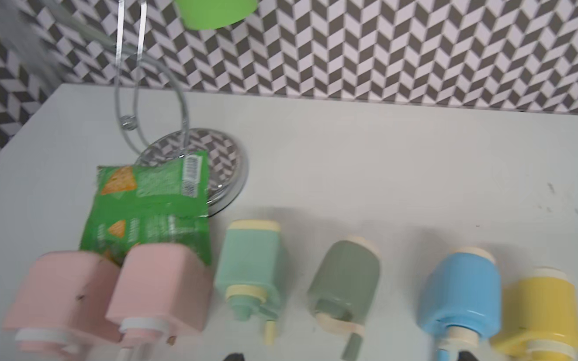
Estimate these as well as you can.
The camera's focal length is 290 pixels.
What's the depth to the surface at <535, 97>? roughly 47.6 centimetres
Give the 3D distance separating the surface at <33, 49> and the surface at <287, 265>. roughly 54.1 centimetres
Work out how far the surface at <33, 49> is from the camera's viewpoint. roughly 56.1 centimetres
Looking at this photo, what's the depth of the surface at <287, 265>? roughly 35.3 centimetres
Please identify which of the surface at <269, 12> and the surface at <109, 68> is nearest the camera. the surface at <269, 12>
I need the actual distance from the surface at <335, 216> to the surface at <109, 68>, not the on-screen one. roughly 46.9 centimetres
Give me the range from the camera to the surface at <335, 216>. roughly 38.9 centimetres
